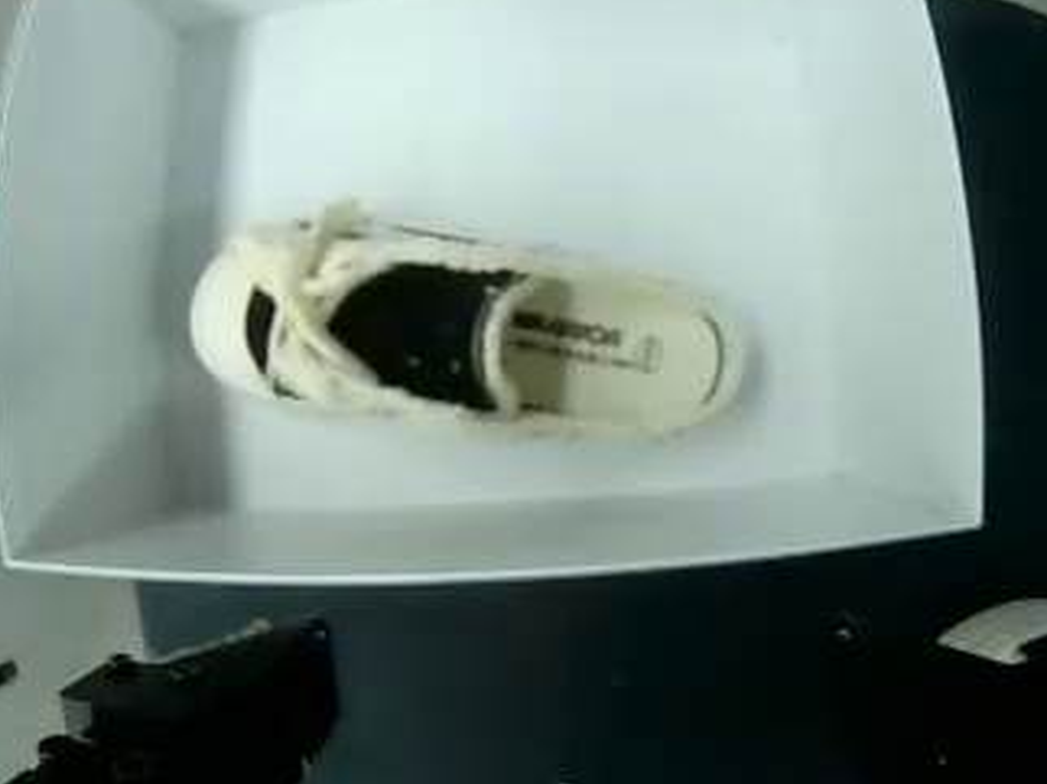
Looking at the shoe at (339, 310), how wide is it in centimeters? Roughly is fine.
7 cm

Which has more distance from the camera: the white shoebox or the shoe at (339, 310)?
the white shoebox

